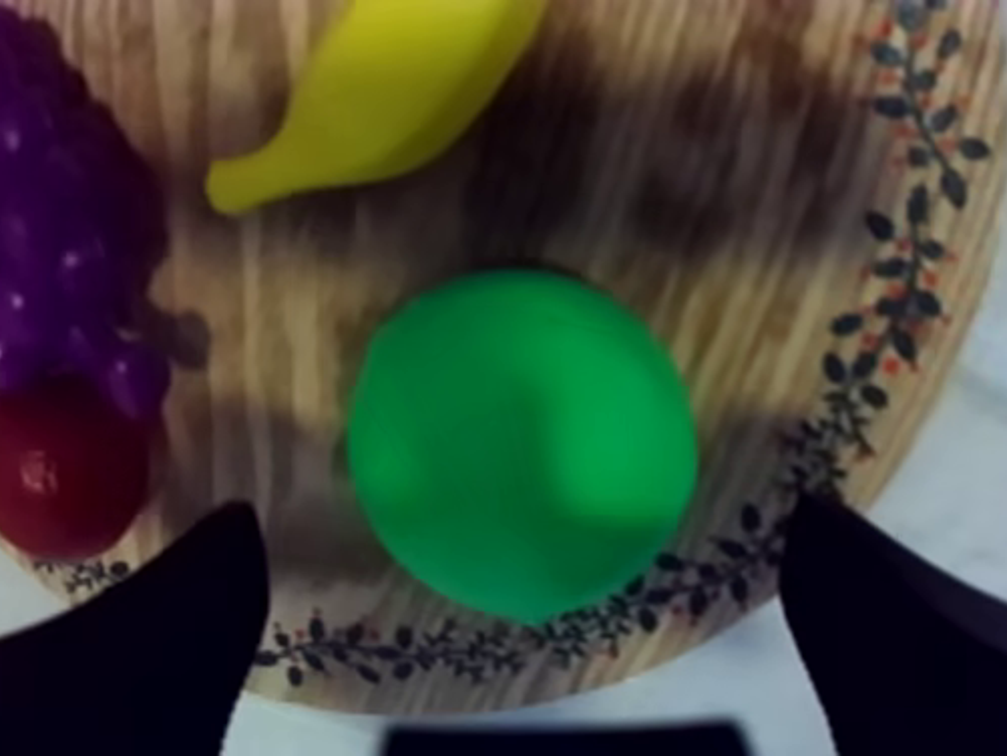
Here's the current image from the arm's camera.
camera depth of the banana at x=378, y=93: 5.6 in
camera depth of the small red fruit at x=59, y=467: 6.2 in
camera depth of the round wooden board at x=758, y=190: 6.6 in
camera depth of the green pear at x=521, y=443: 5.4 in
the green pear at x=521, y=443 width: 2.6 in
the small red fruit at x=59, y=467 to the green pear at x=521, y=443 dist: 4.3 in
